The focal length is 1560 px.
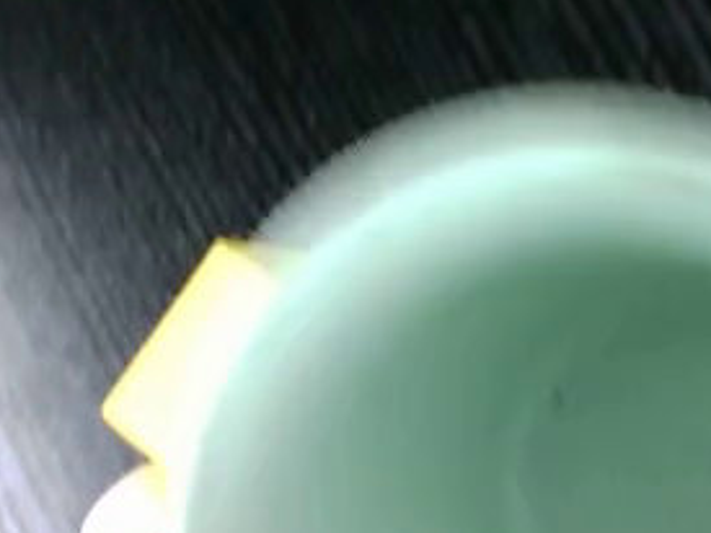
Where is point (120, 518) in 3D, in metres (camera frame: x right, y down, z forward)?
(-0.045, 0.049, 0.308)

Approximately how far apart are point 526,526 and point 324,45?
4.09 inches

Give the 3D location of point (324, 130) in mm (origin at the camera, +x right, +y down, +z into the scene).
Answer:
(-6, -27, 313)

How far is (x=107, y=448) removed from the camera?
12.70 inches

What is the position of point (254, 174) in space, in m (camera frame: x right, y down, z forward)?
(-0.020, -0.019, 0.317)

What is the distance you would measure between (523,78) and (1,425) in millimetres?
130

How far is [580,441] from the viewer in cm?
28.2

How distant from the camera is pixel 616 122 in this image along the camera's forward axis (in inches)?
11.41

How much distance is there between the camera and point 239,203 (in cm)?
31.9

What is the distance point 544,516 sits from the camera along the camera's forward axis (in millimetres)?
282

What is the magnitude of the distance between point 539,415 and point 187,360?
0.06m

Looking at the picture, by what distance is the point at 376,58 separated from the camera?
310mm

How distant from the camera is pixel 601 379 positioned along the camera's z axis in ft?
0.92

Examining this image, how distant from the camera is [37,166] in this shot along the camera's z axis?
0.33 meters

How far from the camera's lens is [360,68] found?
0.31m
